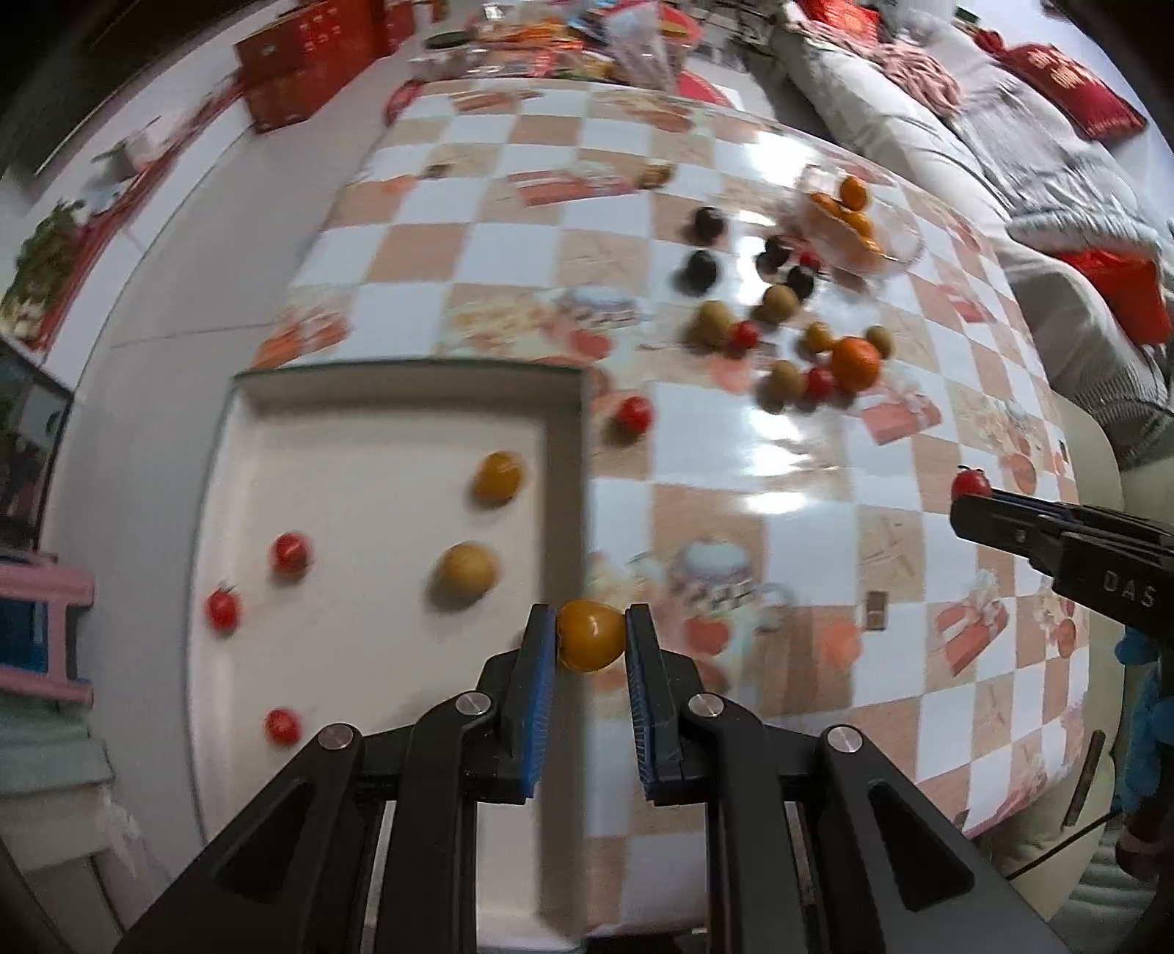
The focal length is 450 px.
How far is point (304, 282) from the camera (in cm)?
25.3
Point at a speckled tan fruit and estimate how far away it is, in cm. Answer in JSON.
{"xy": [467, 564], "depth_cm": 18.9}
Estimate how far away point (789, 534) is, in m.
0.240
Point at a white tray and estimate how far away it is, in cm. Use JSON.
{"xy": [365, 459], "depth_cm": 22.3}
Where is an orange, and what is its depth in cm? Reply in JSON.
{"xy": [853, 365], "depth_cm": 24.8}
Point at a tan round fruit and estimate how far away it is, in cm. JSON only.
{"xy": [499, 475], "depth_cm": 21.1}
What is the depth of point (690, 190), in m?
0.314
